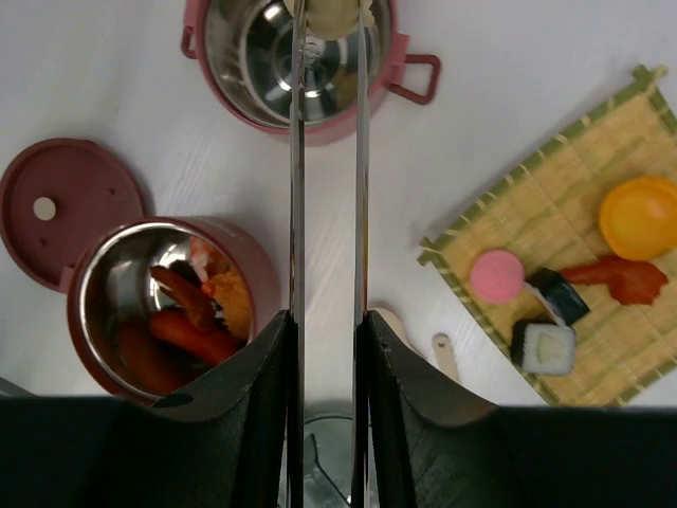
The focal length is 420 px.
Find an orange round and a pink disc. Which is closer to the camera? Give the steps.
Orange round: at (638, 214), depth: about 30.6 cm
Pink disc: at (497, 274), depth: about 33.9 cm
Comparison: 30.6 < 33.9
Closer to the camera: orange round
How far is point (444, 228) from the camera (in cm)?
35.4
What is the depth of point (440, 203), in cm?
35.1
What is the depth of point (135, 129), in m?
0.37
